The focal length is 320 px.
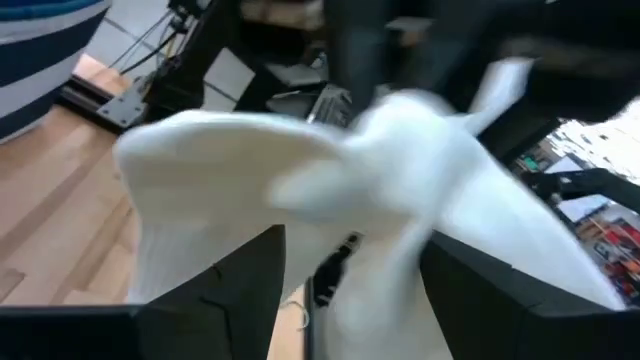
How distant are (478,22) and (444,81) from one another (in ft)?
0.073

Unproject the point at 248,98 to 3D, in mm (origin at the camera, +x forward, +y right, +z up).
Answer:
(944, -217, 247)

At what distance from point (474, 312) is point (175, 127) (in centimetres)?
9.2

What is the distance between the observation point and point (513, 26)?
4.76 inches

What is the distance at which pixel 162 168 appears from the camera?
103 mm

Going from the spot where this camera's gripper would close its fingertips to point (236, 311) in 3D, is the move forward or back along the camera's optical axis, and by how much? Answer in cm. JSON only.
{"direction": "back", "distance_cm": 4.6}

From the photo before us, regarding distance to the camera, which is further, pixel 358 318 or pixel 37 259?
pixel 37 259

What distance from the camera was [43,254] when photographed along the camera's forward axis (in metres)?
0.369

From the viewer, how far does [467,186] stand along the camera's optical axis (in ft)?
0.349

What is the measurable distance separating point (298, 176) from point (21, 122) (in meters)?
0.504

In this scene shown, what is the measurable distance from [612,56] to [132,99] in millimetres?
686

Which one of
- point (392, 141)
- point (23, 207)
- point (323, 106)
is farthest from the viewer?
point (323, 106)

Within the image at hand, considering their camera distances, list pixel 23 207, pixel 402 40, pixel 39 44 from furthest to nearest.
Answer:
pixel 23 207 > pixel 39 44 > pixel 402 40

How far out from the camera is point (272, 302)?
89 millimetres

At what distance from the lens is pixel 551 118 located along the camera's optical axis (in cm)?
15.0

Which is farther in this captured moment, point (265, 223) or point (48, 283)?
point (48, 283)

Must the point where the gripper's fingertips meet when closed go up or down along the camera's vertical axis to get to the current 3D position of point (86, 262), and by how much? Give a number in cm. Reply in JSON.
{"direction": "down", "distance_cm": 7.8}

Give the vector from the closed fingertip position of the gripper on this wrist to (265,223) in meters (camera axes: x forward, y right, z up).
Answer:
(0.007, -0.031, 0.005)

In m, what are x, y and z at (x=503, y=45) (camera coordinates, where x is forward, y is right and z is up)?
(0.123, 0.069, 0.053)

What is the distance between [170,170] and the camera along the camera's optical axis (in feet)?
0.342

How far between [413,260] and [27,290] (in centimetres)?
42.3

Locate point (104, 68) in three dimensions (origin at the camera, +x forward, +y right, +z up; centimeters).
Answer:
(65.5, -44.6, 23.4)

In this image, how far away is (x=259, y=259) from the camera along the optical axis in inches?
3.14

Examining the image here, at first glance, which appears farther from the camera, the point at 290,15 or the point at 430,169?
the point at 290,15

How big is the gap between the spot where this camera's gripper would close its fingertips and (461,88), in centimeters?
8.0

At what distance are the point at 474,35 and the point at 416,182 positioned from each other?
0.060m

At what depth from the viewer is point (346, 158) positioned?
97 millimetres
